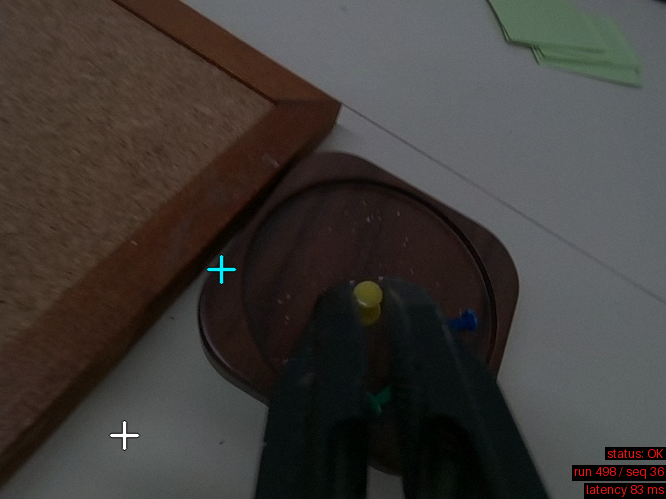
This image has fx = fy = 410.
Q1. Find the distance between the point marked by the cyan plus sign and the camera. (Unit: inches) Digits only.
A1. 4.6

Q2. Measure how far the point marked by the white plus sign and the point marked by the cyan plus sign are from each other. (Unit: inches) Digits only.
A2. 1.9

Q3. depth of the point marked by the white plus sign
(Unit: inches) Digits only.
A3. 3.9

